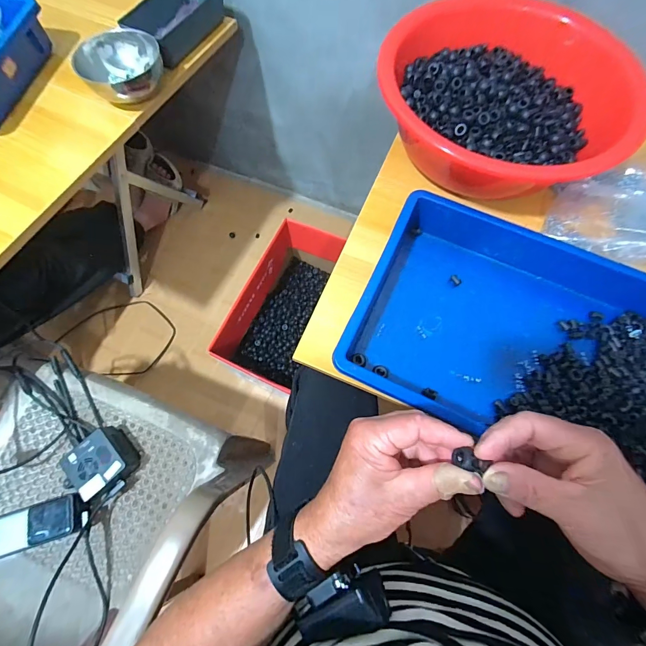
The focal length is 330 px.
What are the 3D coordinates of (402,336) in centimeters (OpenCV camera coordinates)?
(9.7, 1.6, 40.5)

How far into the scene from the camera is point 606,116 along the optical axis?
1.436ft

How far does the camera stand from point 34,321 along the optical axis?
718 millimetres

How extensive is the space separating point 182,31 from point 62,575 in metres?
0.861

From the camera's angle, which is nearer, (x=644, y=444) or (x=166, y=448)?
(x=644, y=444)

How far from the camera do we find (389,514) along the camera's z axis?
231 mm

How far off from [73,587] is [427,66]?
89.6 cm

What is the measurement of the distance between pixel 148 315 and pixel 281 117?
64.9 cm

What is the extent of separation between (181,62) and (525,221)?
2.050 feet

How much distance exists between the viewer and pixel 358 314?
353 millimetres

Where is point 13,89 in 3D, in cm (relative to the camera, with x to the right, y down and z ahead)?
(-49.3, -37.3, 52.5)

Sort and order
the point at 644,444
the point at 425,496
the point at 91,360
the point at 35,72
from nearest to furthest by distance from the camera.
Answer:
1. the point at 425,496
2. the point at 644,444
3. the point at 35,72
4. the point at 91,360

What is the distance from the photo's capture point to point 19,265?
66.5 centimetres

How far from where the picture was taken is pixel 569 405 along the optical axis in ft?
1.204

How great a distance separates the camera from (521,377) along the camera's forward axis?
1.270ft

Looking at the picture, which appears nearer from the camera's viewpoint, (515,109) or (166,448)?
(515,109)

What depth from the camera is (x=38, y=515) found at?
1.583ft

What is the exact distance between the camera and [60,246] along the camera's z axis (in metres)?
0.753

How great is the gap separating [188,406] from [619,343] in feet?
2.846

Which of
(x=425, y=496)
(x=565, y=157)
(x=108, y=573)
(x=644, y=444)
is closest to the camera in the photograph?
(x=425, y=496)

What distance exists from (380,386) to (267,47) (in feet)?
2.545

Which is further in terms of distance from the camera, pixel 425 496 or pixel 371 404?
pixel 371 404

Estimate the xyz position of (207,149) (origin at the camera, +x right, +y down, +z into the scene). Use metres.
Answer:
(-0.370, -0.562, 1.065)
